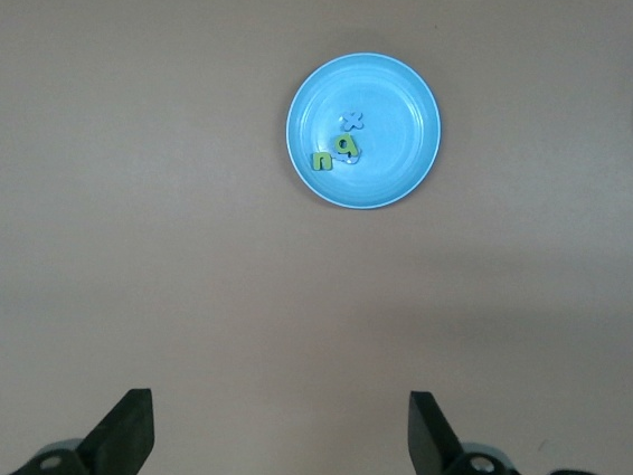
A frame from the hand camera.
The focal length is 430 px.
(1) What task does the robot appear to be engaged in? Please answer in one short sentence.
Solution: The robot appears to be picking up or placing small letter-shaped pieces on a plate.
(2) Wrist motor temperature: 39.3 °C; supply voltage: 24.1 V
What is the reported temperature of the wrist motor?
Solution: 39.3 °C
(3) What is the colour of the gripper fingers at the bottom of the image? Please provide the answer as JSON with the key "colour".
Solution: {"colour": "black"}
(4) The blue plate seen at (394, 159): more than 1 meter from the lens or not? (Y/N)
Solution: N
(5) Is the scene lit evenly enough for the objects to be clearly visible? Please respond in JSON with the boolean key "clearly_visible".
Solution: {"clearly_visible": true}
